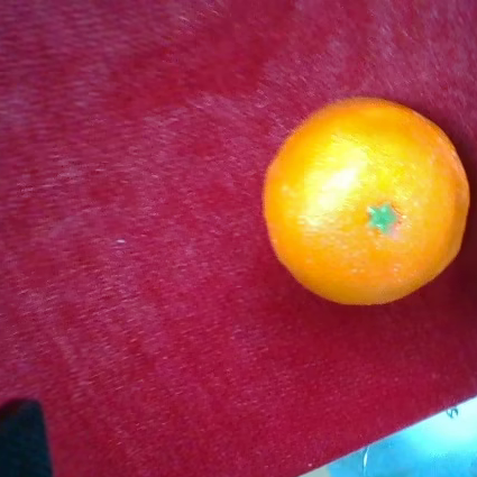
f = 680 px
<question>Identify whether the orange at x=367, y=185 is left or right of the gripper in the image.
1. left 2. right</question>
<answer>2</answer>
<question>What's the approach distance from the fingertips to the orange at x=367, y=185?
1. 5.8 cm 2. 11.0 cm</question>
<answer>2</answer>
